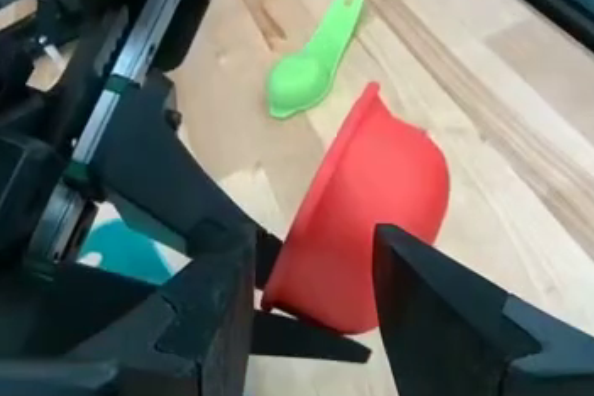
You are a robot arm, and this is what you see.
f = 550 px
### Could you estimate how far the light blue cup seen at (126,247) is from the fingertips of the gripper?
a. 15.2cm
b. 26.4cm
b

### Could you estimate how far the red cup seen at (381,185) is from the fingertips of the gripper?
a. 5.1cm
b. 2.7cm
b

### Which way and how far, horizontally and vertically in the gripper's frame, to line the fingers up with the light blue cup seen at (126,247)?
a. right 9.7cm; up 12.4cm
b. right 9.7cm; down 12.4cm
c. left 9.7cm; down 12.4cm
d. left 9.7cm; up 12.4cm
c

